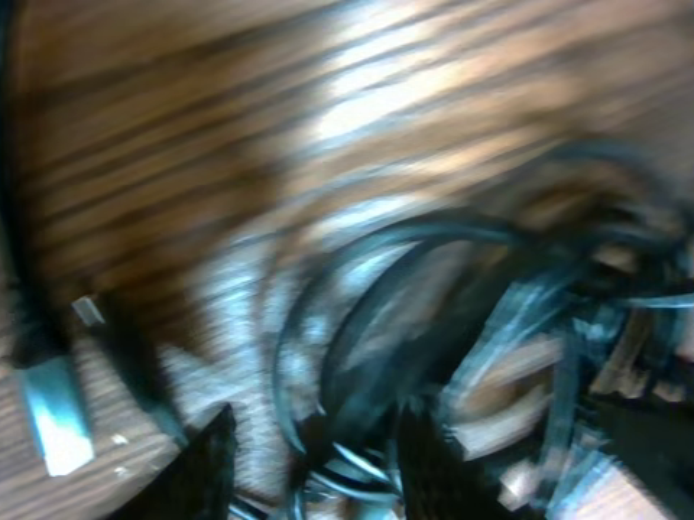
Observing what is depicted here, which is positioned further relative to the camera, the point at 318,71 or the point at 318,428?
the point at 318,428

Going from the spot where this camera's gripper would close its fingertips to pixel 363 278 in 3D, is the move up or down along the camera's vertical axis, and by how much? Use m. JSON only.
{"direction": "up", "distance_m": 0.030}

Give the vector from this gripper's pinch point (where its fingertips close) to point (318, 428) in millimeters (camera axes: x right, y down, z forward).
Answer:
(-1, 7, 20)

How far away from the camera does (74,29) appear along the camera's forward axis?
0.218ft

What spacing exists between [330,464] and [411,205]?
0.069 meters

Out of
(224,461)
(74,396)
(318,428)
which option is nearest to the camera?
(224,461)

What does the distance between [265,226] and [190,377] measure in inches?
1.55

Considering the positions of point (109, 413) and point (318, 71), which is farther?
point (109, 413)

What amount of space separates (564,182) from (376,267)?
0.045 meters

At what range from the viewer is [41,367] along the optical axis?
0.086m

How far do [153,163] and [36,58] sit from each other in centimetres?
2.2

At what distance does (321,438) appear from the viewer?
116 millimetres

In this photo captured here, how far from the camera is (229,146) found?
0.081m

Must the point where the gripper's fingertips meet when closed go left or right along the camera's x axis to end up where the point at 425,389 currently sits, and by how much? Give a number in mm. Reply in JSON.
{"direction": "right", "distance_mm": 25}

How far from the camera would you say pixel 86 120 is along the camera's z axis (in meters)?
0.072

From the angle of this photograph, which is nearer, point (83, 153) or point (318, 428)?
point (83, 153)

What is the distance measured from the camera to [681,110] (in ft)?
0.341

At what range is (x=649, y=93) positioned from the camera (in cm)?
10.0

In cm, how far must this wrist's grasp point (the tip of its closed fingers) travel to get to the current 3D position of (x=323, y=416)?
1.9

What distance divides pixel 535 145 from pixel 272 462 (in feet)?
0.325

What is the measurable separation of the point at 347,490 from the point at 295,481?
0.014 m

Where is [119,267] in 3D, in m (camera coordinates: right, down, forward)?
(-0.042, 0.001, 0.085)

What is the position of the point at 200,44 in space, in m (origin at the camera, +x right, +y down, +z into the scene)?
(-0.023, -0.034, 0.072)

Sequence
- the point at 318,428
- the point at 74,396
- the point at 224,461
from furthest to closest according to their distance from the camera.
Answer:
the point at 318,428
the point at 74,396
the point at 224,461

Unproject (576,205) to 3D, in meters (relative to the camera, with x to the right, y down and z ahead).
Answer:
(0.052, -0.012, 0.108)

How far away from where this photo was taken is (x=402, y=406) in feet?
0.379

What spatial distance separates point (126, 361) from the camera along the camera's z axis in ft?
0.312
